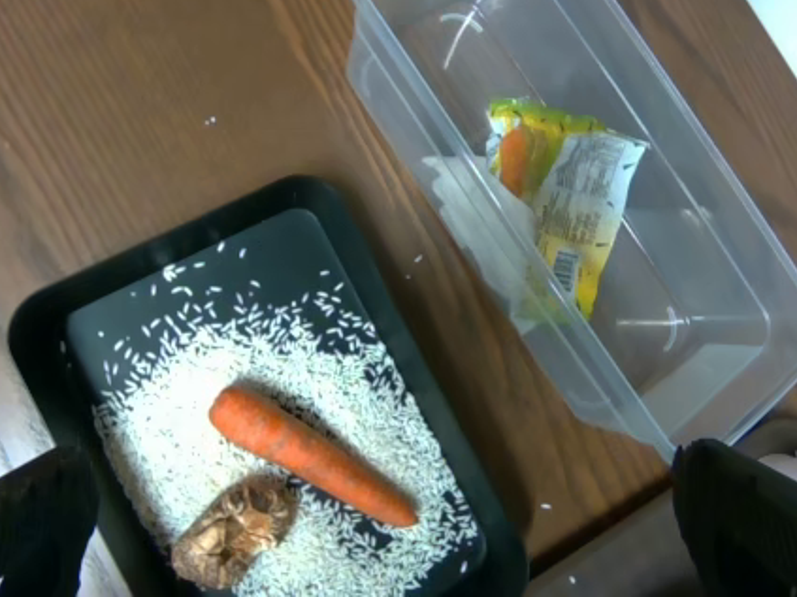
For someone behind the camera facing the same way, is the black tray at (63, 387) on their right-hand side?

no

If the image centre were the origin and the x-axis pointed left, would the black tray at (63, 387)'s x value be positive or negative?

positive

